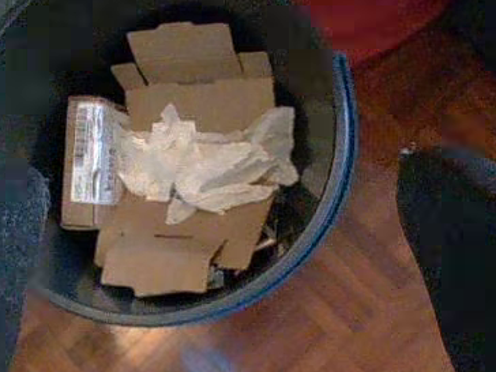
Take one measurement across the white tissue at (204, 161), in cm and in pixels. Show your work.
Real size ≈ 17.0 cm
Endpoints: (120, 167), (290, 156)
Size in the image = √((290 − 120)² + (167 − 156)²) = 170 px
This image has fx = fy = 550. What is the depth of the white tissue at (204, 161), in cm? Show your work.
Distance = focal length × real size / size in the image = 550 × 17.0 / 170 = 55.0 cm
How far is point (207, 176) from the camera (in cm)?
50.1
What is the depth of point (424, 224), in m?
0.10
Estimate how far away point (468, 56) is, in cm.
67.4
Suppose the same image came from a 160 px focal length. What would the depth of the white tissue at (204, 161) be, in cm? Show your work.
Distance = focal length × real size / size in the image = 160 × 17.0 / 170 = 16.0 cm
